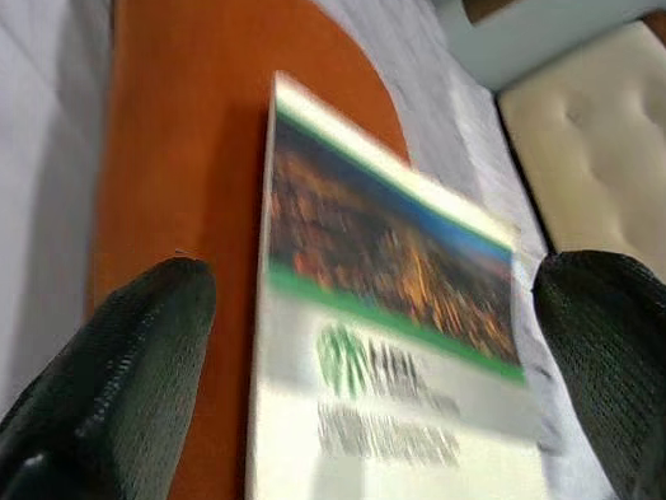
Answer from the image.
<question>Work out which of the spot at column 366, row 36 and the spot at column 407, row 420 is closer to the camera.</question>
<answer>The spot at column 407, row 420.</answer>
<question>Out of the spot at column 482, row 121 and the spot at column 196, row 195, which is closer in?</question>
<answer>The spot at column 196, row 195.</answer>
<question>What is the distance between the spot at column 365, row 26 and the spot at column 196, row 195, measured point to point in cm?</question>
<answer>51.1 cm.</answer>
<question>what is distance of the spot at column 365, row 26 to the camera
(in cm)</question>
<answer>64.2 cm.</answer>
